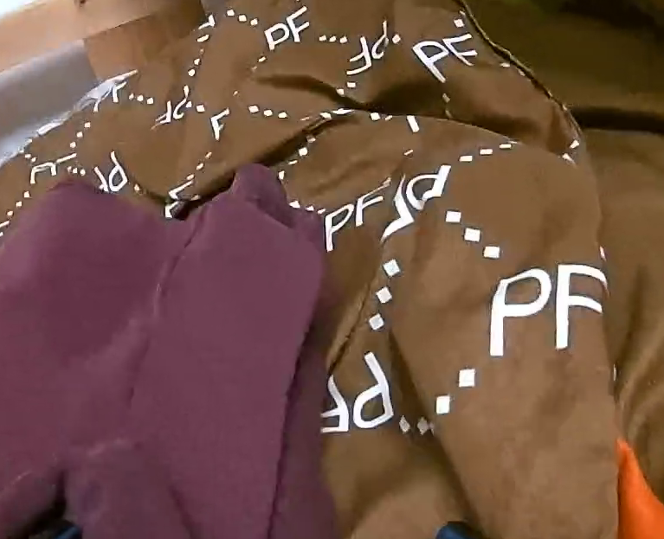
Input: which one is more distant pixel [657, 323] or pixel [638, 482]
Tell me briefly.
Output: Pixel [657, 323] is deeper.
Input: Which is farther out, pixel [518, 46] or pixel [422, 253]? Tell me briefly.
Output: Pixel [518, 46] is further away.
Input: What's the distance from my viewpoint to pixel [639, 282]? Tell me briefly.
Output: It's roughly 14.9 cm from the lens.
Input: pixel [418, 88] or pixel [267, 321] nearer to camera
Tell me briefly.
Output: Closer: pixel [267, 321]
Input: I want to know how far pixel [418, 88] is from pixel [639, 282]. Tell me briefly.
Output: ~18.3 cm
